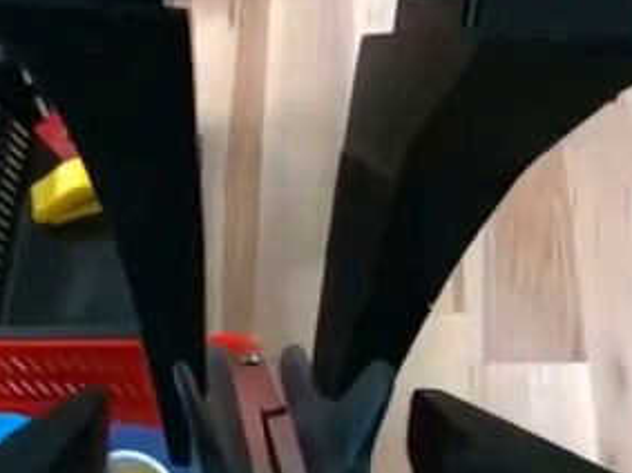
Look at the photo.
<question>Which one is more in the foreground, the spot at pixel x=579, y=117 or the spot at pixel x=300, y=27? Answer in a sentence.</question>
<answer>The spot at pixel x=579, y=117 is the nearer one.</answer>
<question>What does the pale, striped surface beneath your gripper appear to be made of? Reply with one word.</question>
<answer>Wood</answer>
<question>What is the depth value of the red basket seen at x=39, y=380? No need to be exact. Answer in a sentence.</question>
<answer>It's 29 cm away.</answer>
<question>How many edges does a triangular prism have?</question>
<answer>A triangular prism has nine edges.</answer>
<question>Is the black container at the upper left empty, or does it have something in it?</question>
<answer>It has something in it</answer>
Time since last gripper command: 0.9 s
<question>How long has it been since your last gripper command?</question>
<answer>0.9 seconds</answer>
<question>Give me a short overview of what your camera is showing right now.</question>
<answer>Two dark gripper fingers reach down over a light wooden surface, with a reddish-brown object between their grey tips. On the left there is a red perforated basket with blue items in it, and above it a black container holding something yellow and something red.</answer>
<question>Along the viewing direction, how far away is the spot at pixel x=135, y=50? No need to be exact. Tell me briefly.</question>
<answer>Depth: 8 cm.</answer>
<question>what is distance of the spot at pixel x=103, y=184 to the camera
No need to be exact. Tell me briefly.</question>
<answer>Approximately 9 cm.</answer>
